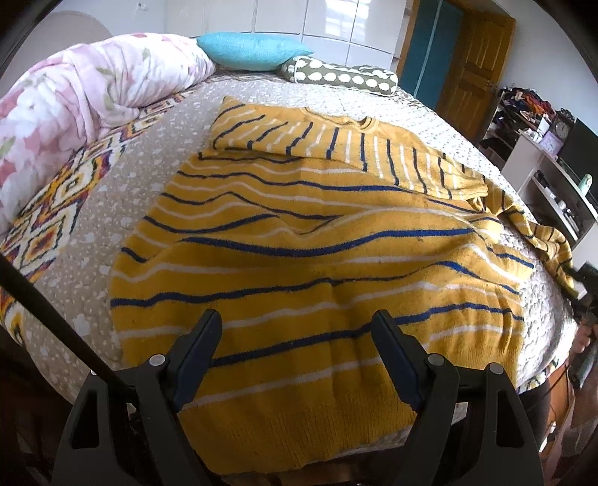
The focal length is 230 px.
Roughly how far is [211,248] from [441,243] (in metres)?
0.165

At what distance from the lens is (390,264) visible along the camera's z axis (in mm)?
153

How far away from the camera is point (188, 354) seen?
0.240 ft

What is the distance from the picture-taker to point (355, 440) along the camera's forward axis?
0.097 meters

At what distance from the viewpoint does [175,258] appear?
5.16 inches

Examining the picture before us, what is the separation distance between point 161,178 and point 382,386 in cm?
28.9

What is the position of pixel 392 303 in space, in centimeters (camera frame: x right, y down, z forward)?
(6.1, 3.4, 13.9)

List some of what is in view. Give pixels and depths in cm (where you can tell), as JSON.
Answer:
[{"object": "dotted bolster", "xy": [340, 76], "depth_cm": 60.6}, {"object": "pink floral duvet", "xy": [74, 111]}, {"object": "teal pillow", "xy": [251, 50]}, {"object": "yellow sweater", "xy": [306, 239], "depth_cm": 14.7}]

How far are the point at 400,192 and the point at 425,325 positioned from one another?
13.3 centimetres

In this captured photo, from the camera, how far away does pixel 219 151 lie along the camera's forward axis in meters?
0.251

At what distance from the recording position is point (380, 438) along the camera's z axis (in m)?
0.097

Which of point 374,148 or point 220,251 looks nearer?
point 220,251

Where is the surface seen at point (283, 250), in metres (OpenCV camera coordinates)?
(-0.009, 0.000, 0.141)

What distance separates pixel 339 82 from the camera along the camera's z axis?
0.622m

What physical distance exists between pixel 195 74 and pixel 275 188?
65.3cm

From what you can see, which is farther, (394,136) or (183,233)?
(394,136)

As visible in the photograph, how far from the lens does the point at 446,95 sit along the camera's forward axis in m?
2.049

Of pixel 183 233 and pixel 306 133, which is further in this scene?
pixel 306 133
